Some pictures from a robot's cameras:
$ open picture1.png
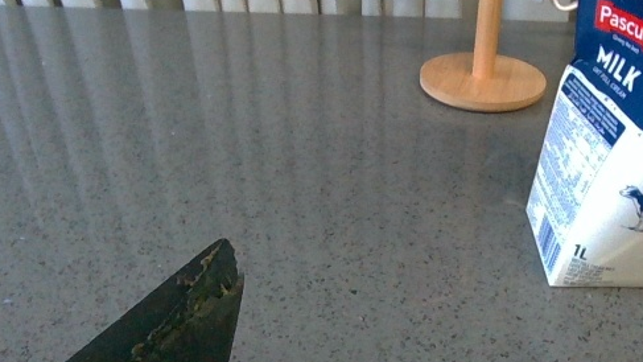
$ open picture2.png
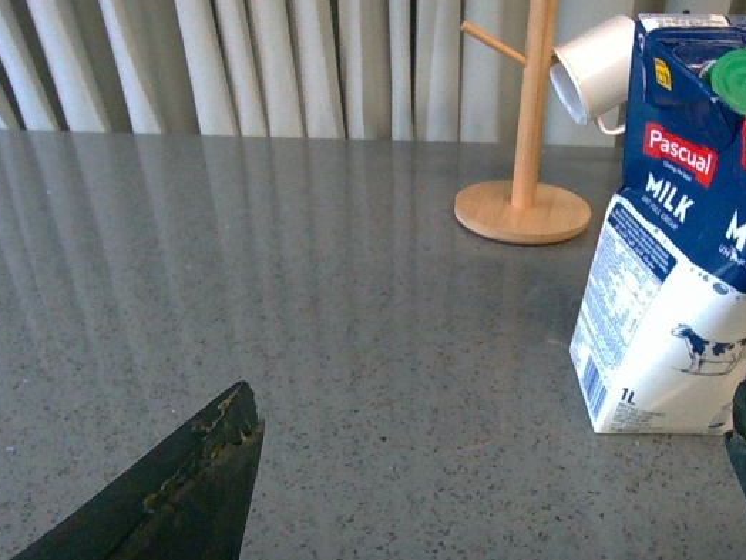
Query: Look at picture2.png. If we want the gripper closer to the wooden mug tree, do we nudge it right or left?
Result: right
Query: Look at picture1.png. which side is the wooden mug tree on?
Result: right
